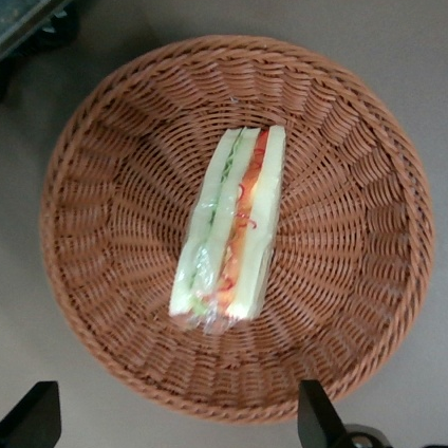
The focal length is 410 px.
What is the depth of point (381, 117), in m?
0.26
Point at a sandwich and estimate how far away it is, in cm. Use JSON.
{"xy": [229, 239], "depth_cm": 24.9}
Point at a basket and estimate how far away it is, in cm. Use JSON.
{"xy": [335, 208], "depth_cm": 31.9}
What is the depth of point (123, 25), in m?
0.33
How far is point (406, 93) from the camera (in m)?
0.31
